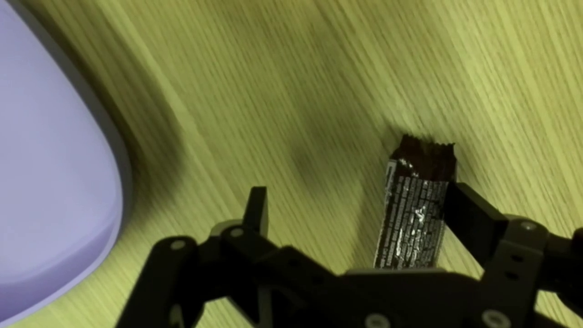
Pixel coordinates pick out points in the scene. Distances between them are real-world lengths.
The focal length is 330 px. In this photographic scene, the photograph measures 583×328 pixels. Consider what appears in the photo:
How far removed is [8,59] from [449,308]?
234 mm

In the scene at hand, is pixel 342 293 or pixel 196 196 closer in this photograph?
pixel 342 293

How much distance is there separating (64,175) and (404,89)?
0.20 metres

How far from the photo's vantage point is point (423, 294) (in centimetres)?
8.5

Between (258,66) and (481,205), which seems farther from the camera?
(258,66)

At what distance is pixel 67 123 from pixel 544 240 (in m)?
0.23

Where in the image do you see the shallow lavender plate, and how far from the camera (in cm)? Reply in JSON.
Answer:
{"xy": [54, 137], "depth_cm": 18.9}

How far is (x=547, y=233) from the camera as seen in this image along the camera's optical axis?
10.8cm

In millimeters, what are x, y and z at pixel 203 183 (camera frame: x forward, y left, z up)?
(190, 52, -13)

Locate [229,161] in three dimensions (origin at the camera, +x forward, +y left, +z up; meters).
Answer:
(0.186, 0.036, -0.001)

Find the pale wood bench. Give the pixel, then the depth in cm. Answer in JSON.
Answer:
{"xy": [282, 91], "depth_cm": 17.4}

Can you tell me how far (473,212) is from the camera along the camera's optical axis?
0.14m

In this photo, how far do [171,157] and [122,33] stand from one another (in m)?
0.07

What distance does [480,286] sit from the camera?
7.8 centimetres

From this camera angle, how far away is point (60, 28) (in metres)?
0.18

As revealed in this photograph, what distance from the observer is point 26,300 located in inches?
7.68

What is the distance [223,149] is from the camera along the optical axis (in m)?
0.18

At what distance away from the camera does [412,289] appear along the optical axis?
0.09m
